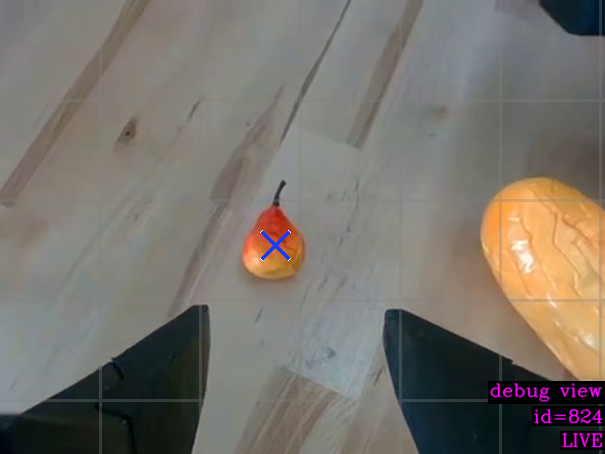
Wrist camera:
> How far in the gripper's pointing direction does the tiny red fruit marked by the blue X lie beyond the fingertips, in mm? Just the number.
97
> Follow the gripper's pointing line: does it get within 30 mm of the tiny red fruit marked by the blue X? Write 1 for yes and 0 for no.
1
